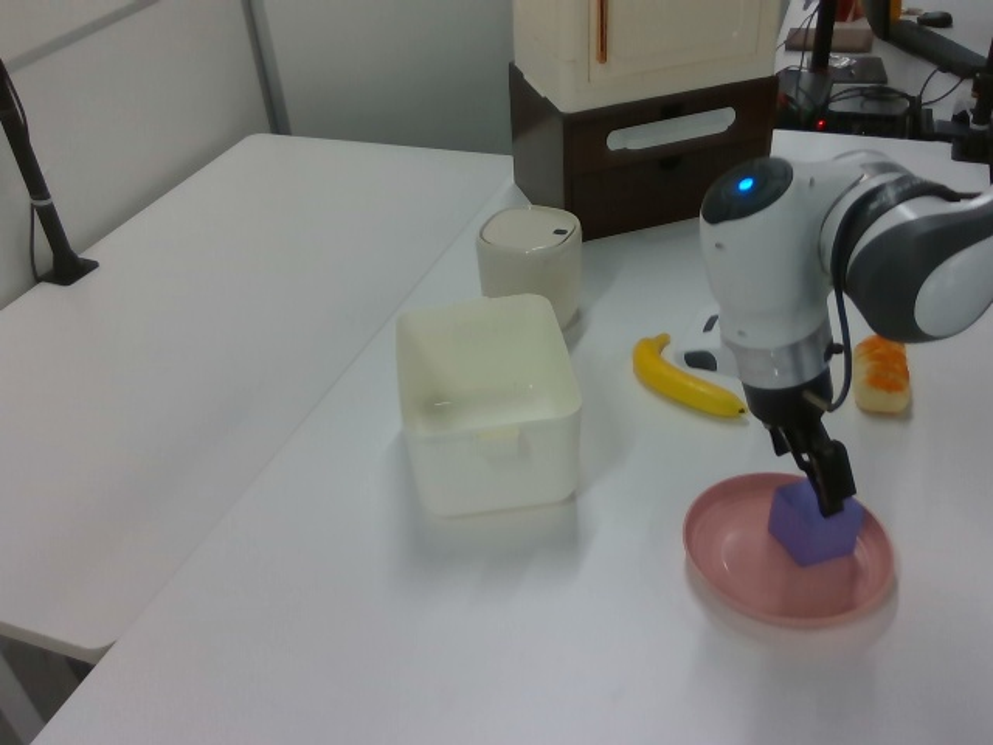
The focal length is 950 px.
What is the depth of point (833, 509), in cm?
87.7
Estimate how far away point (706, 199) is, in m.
0.731
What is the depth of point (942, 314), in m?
0.654
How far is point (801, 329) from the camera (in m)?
0.754
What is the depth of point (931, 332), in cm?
66.8
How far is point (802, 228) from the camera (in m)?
0.705
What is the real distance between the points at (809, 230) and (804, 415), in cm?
18.2
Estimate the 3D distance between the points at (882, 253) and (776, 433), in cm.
31.5
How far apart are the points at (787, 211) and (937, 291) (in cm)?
11.7
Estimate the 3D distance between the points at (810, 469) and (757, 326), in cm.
17.7
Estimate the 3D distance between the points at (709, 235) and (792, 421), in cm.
20.3
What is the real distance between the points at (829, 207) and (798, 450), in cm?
23.9
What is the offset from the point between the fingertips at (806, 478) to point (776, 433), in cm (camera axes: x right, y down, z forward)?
-2.4, -4.3, 1.6
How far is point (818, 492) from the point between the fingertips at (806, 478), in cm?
7.3
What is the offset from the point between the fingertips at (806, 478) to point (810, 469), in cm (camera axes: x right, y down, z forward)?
-1.9, -1.6, -7.1
